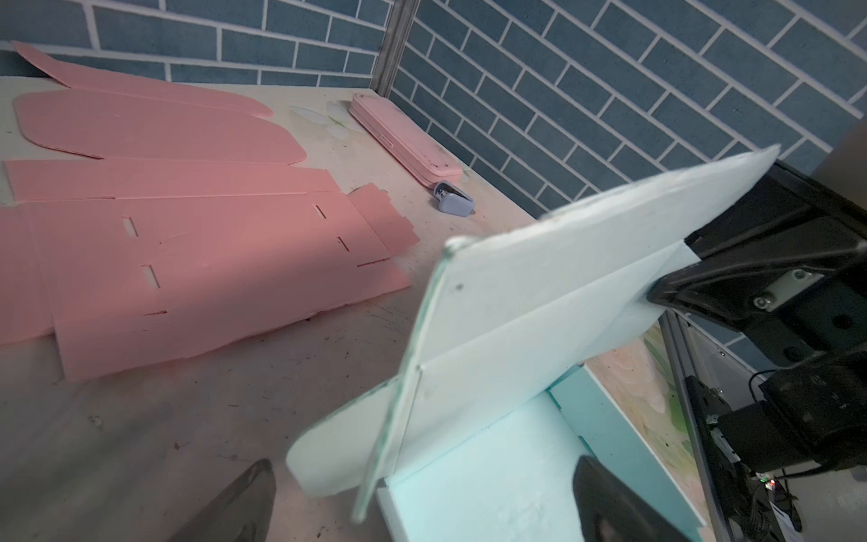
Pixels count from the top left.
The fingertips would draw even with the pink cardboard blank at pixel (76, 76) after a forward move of 10.7in.
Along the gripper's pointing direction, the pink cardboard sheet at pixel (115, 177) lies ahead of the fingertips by 7.3in.
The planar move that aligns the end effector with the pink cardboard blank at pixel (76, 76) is 12.1in to the left and 5.2in up.
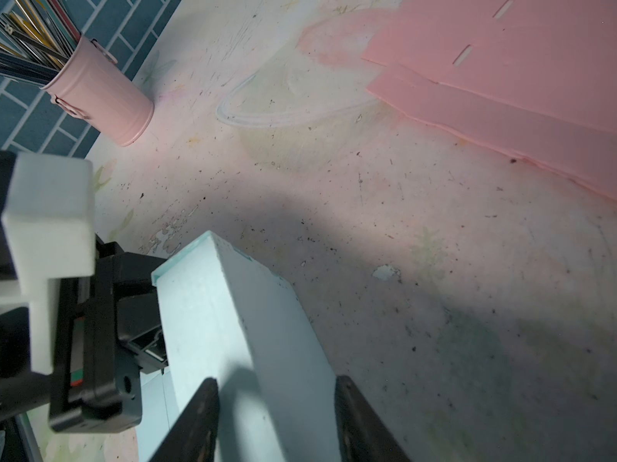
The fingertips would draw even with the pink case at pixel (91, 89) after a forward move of 13.8in.
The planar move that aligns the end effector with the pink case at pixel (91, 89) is 9.7in to the left and 4.0in up.
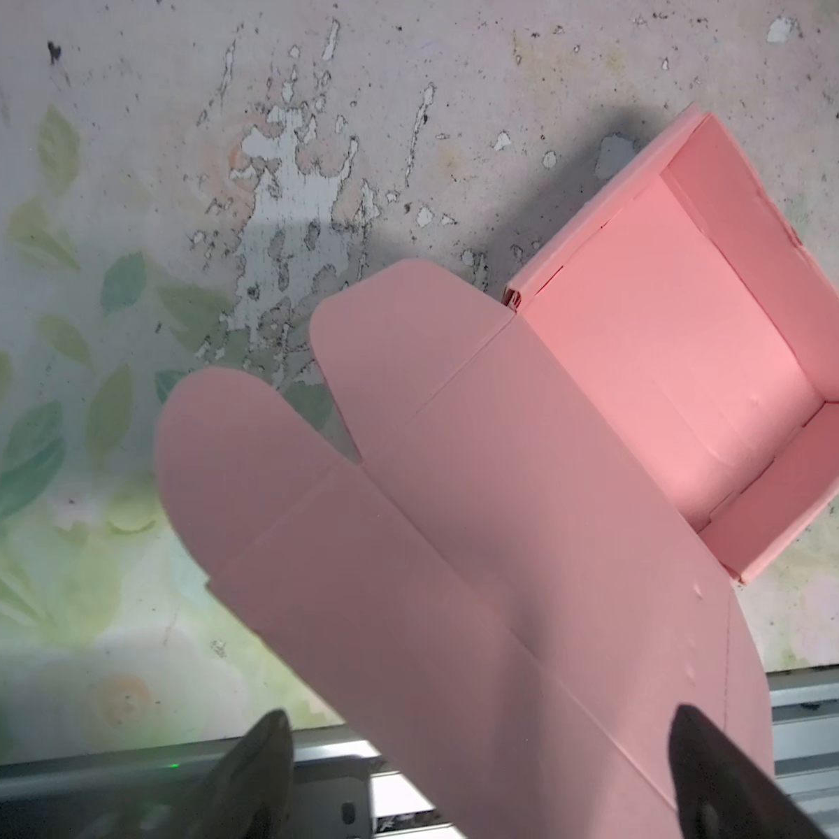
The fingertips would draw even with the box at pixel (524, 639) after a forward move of 0.8in.
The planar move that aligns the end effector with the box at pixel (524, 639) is 0.5in to the right and 0.0in up.
